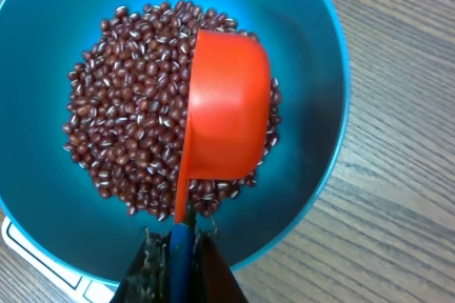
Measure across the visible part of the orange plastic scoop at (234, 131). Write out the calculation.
Physical size ≈ 2.9 cm
Opposite edges: (187, 126), (264, 135)
Size in pixels = √((264 − 187)² + (135 − 126)²) = 78 px
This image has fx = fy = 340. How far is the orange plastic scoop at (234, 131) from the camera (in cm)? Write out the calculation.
Distance = focal length × physical size ÷ size in pixels = 340 × 2.9 ÷ 78 = 12.6 cm
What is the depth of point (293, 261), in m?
0.223
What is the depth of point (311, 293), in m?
0.219
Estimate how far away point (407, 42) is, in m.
0.224
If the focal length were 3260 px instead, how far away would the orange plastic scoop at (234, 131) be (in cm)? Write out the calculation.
Distance = focal length × physical size ÷ size in pixels = 3260 × 2.9 ÷ 78 = 121.2 cm
